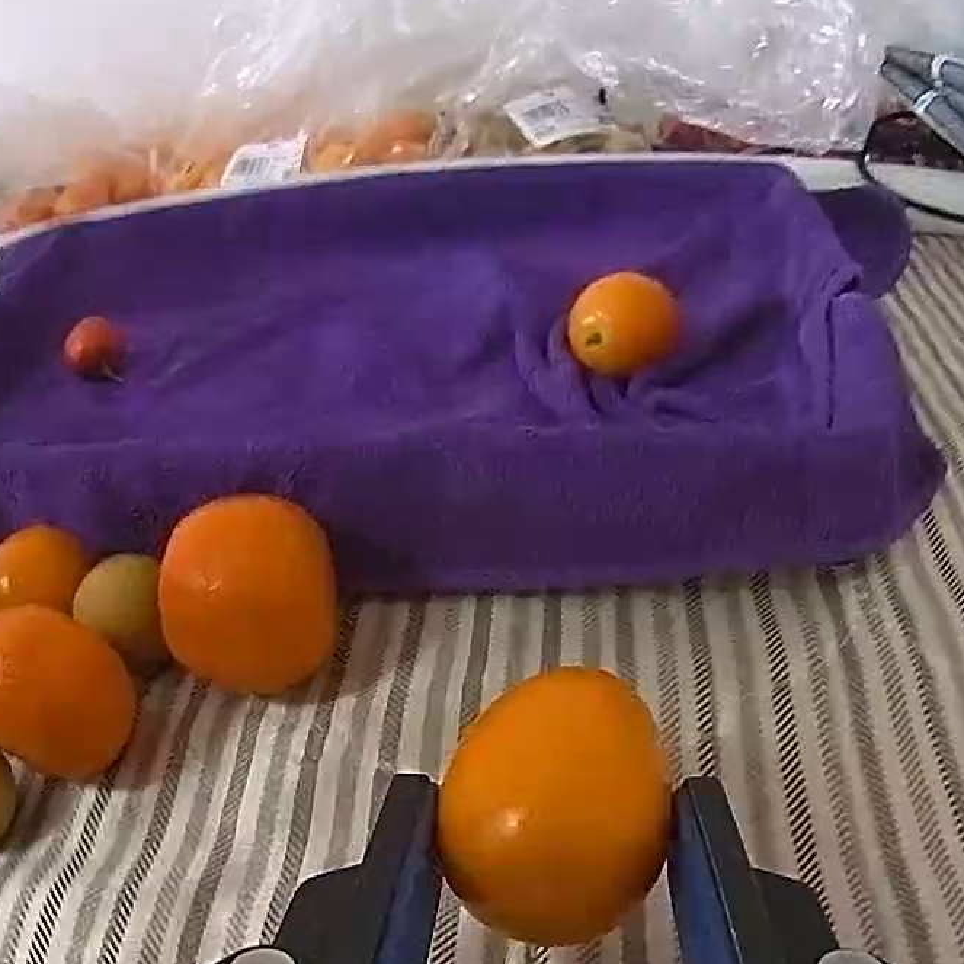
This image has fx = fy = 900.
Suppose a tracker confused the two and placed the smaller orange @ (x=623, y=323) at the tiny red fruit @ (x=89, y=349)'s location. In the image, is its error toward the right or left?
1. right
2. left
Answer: 2
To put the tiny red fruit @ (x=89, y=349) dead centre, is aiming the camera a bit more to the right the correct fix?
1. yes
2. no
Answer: 2
